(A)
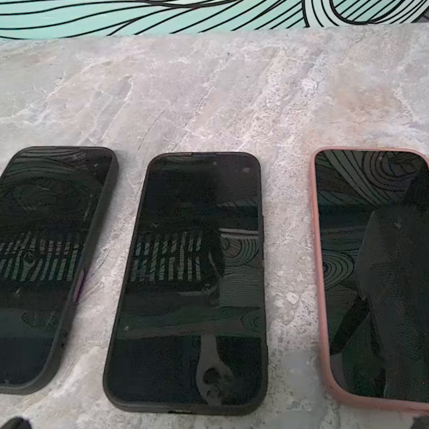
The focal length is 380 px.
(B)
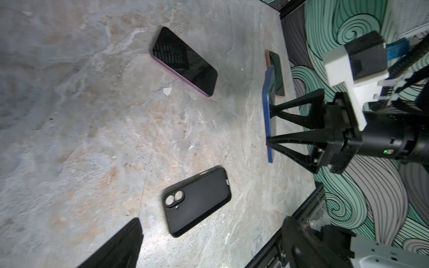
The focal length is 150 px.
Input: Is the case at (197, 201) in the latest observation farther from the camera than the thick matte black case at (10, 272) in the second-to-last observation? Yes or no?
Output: yes
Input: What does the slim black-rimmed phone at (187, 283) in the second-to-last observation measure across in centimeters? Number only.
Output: 7.5
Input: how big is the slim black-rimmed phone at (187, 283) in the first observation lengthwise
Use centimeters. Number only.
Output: 15.1
